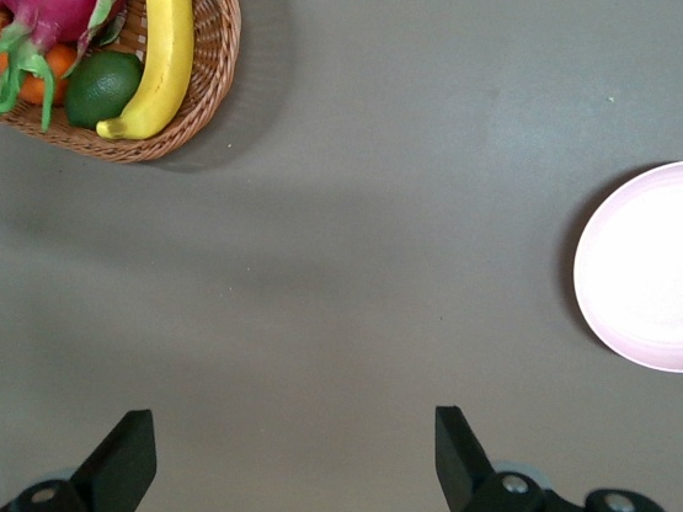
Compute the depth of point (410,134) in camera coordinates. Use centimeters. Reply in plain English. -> Depth: 47.2 centimeters.
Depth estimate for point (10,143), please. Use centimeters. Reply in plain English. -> It's roughly 54.0 centimeters from the lens.
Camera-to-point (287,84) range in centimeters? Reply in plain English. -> It's 48.0 centimeters away.
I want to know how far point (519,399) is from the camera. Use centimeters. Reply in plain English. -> That's 50.6 centimeters.
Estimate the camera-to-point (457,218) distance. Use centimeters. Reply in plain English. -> About 48.0 centimeters from the camera.
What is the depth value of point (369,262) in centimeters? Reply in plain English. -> Point (369,262) sits about 50.3 centimeters away.
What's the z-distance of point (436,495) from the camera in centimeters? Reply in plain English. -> That's 54.1 centimeters.
